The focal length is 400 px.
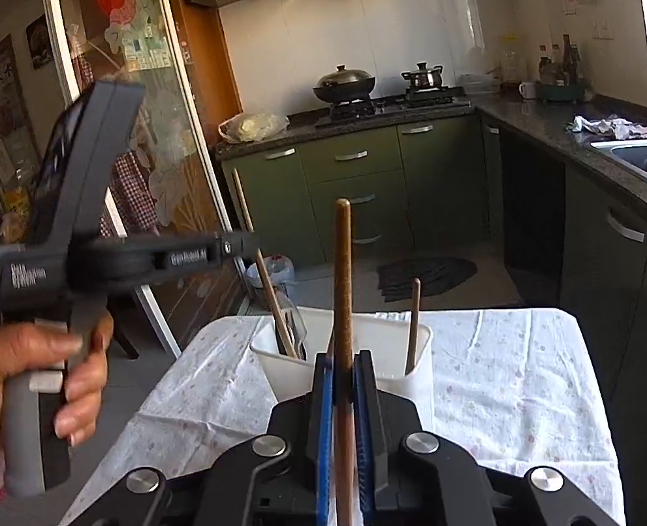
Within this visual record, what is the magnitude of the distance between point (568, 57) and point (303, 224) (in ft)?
5.12

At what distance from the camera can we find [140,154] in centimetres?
132.7

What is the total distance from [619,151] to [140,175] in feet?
4.96

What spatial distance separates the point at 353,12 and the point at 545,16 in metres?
1.07

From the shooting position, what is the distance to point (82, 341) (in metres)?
0.17

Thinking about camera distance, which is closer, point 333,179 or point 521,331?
point 521,331

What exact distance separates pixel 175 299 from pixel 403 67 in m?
1.75

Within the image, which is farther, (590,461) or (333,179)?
(333,179)

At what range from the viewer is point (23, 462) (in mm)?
141

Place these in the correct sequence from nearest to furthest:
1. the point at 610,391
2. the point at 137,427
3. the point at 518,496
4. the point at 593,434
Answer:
the point at 518,496 < the point at 593,434 < the point at 137,427 < the point at 610,391

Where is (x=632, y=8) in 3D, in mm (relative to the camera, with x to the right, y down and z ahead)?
(1123, -952, 919)

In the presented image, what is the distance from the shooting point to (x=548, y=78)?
1.51m

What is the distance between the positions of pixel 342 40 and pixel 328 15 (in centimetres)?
17.9

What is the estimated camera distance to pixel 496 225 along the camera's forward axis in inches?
70.12

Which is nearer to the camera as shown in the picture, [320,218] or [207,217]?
[207,217]

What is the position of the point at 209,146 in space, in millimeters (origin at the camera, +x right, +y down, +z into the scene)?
(-569, -580, 1901)

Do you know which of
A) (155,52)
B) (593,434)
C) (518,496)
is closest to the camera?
(518,496)

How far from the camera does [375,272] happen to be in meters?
2.12

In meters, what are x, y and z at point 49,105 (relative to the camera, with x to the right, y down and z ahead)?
(-2.061, -1.187, 2.343)

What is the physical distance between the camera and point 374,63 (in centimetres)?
211.3

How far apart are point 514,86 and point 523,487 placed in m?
2.40

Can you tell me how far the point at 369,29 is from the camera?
6.635 ft

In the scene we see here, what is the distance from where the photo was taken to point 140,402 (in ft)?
5.18
